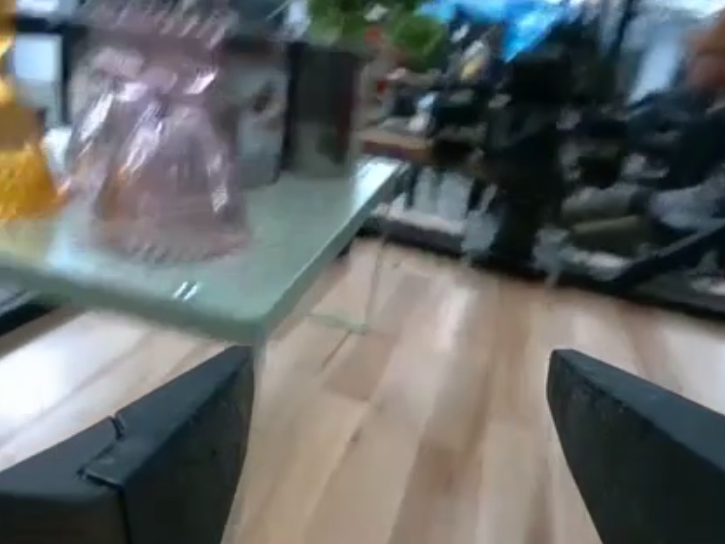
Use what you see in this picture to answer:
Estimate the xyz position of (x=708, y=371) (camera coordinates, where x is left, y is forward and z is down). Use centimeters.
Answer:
(-31.8, 51.7, 9.1)

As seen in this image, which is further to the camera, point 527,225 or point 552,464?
point 527,225

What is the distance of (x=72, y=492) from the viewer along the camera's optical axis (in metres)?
0.055

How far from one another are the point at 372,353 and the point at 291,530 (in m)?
0.190

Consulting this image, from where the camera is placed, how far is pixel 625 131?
50.5 cm

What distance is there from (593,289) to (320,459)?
0.454 metres

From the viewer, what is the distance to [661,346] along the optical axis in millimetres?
548

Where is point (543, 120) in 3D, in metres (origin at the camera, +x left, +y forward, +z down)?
(-0.159, 0.502, -0.133)

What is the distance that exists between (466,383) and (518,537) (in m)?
0.145

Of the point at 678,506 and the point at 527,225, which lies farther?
the point at 527,225

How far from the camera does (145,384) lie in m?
0.365

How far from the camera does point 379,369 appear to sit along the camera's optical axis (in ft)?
1.413

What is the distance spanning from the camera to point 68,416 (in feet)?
1.070

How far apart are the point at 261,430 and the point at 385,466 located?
0.079 meters

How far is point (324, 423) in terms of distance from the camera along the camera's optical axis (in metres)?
0.360

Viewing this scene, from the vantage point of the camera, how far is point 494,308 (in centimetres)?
56.8

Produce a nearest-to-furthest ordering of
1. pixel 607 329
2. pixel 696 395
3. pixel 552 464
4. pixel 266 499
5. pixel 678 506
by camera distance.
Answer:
1. pixel 678 506
2. pixel 266 499
3. pixel 552 464
4. pixel 696 395
5. pixel 607 329

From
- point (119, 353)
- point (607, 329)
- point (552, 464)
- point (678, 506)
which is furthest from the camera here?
point (607, 329)

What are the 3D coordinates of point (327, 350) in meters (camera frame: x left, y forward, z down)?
(0.028, 0.442, 0.062)

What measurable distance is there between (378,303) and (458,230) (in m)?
0.277

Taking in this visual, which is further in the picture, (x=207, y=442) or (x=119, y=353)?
(x=119, y=353)

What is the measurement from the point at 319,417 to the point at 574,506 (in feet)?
0.535

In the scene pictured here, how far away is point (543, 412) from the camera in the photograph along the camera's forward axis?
41.1 cm
